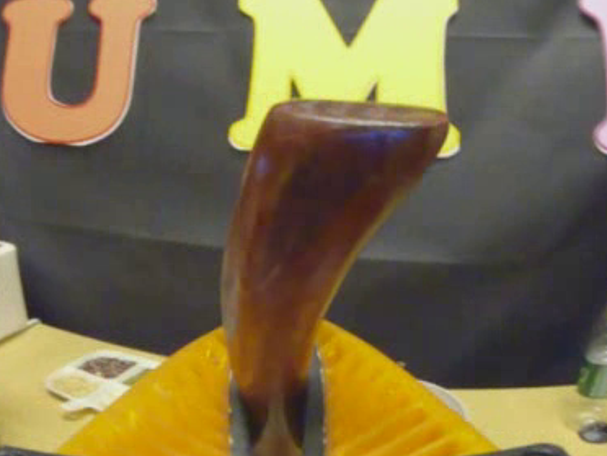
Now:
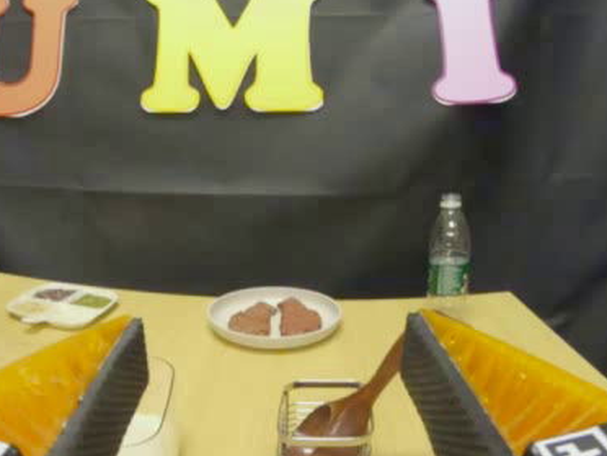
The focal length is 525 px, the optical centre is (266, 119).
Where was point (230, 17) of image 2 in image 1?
[345, 33]
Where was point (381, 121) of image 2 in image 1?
[529, 172]
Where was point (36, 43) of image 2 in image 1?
[104, 57]
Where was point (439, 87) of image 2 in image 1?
[603, 132]
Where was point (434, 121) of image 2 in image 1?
[593, 174]
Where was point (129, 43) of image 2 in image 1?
[218, 61]
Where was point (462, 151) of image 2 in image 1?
out of view
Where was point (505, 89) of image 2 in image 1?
out of view
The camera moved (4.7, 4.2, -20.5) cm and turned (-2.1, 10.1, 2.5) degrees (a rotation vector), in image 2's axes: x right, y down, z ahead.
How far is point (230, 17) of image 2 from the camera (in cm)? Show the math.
In image 1: (345, 33)
Lens distortion: too large to triangulate
Depth ≈ 99.8 cm
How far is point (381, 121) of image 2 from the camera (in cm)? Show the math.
In image 1: (529, 172)
Lens distortion: too large to triangulate
Depth ≈ 95.1 cm
